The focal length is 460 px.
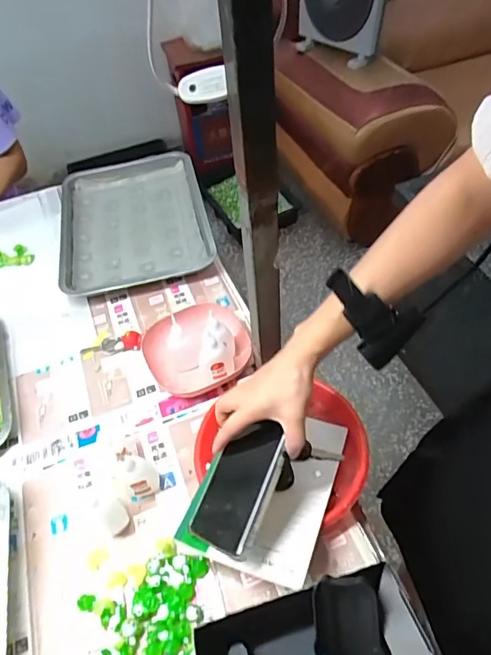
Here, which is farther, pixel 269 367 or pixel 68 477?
pixel 68 477

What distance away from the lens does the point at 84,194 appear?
0.946 m

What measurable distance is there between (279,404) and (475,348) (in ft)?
2.584

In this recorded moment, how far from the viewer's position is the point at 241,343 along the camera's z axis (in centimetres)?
68.0

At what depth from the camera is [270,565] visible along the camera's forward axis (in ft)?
1.473

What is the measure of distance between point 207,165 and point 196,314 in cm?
175.0

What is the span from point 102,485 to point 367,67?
5.424 ft

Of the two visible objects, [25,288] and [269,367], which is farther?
[25,288]

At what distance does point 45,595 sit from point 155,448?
192 millimetres

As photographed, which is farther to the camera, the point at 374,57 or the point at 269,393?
the point at 374,57

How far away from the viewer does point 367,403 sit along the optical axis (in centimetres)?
147.5

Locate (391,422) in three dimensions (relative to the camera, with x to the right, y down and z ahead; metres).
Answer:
(0.452, 0.295, 1.428)

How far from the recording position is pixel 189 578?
0.483m

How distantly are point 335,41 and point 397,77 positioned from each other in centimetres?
27.9

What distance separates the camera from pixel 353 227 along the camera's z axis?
79.35 inches

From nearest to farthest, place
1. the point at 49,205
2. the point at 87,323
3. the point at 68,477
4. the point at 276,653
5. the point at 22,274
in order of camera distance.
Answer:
the point at 276,653 → the point at 68,477 → the point at 87,323 → the point at 22,274 → the point at 49,205

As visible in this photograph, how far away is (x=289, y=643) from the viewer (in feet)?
1.425

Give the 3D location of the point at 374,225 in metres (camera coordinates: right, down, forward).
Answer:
(0.564, -0.444, 2.013)

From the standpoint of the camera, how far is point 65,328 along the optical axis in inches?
28.85

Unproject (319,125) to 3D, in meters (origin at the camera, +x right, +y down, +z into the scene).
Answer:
(0.251, -0.688, 1.570)

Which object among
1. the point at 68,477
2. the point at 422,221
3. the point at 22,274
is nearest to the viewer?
the point at 422,221

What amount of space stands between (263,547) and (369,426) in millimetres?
1035

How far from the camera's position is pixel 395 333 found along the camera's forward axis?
45.3 centimetres
